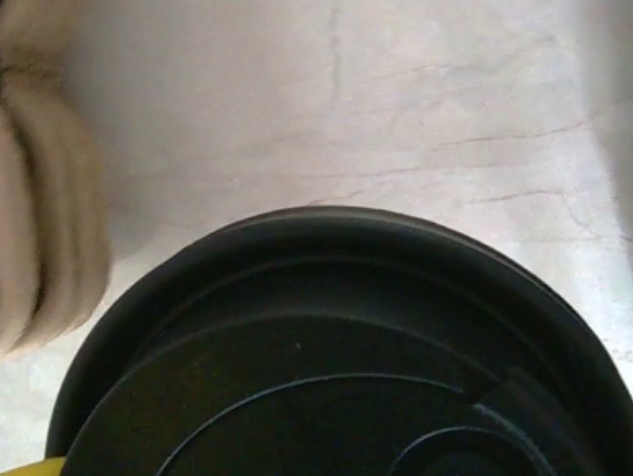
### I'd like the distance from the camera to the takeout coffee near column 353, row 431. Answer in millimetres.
roughly 71 mm

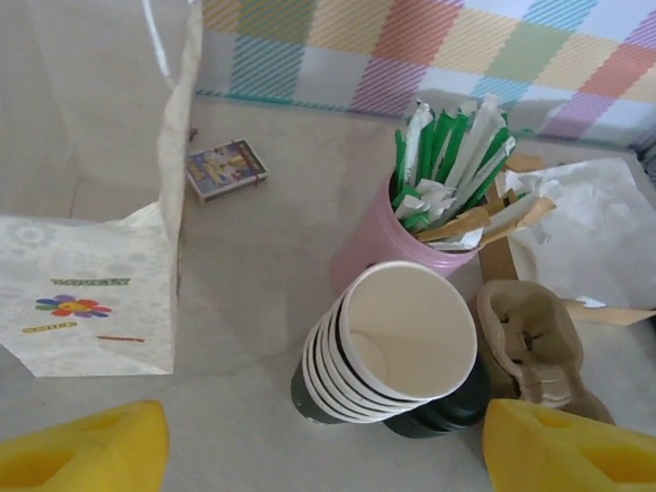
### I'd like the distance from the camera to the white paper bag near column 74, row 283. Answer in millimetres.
roughly 225 mm

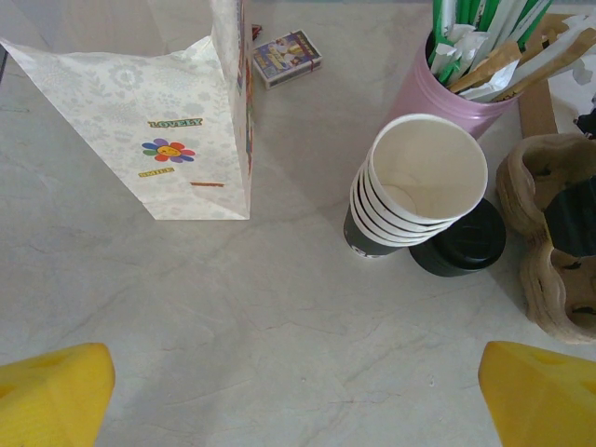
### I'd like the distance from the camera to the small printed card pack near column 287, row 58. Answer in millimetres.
roughly 493 mm

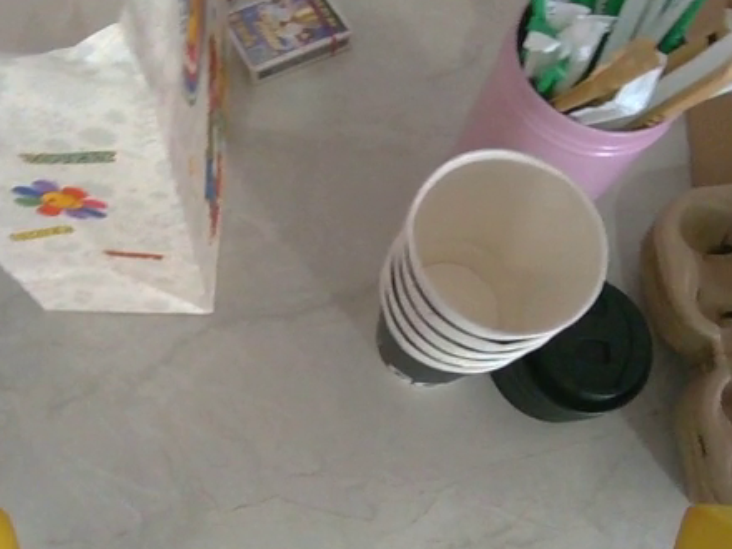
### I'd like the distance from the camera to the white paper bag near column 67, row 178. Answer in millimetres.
roughly 267 mm

